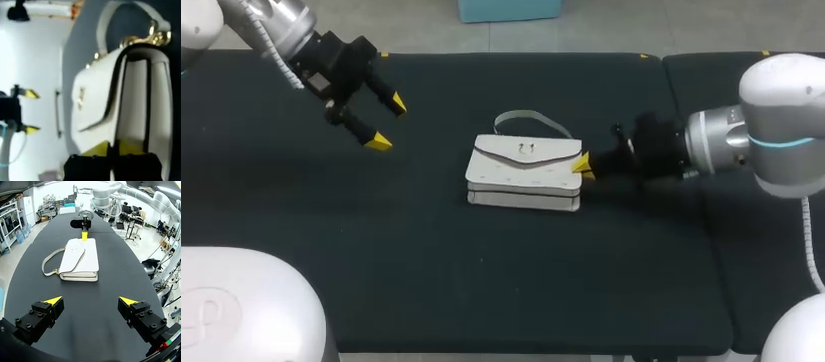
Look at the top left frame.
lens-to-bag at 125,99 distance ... 0.12 m
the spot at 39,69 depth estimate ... 2.73 m
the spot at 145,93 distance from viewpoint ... 0.12 m
